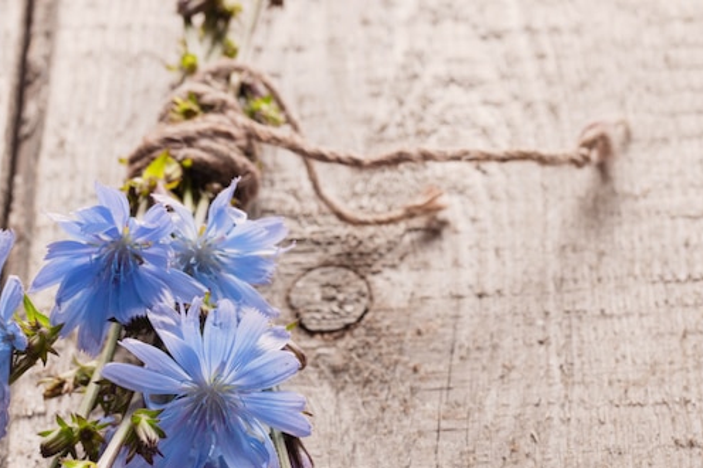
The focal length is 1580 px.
<question>In terms of distance to the camera, which is greater: pixel (430, 71) or pixel (675, 419)?</question>
<answer>pixel (430, 71)</answer>
<question>In terms of distance to the camera, which is greater: the knotted twine or pixel (57, 13)?</question>
<answer>pixel (57, 13)</answer>
<question>how about pixel (527, 190), is it farther than 690 mm from the camera</question>
<answer>no</answer>
<question>Using depth, how far is pixel (430, 71) from the knotted twine at (243, 136)?</question>
<answer>~64 mm</answer>
<question>how far pixel (57, 13) from pixel (675, 419)</question>
<answer>~189 mm</answer>
